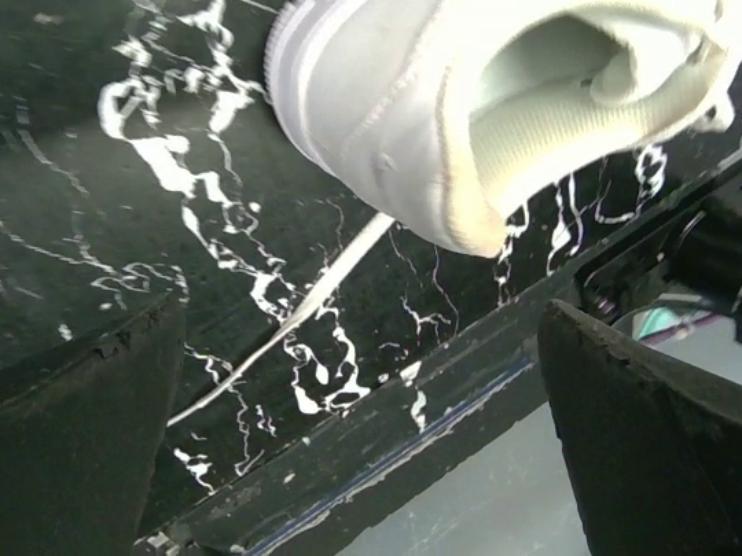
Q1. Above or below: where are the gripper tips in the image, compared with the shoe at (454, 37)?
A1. Below.

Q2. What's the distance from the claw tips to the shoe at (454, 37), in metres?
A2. 0.075 metres.

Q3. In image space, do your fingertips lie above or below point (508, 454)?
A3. Above.

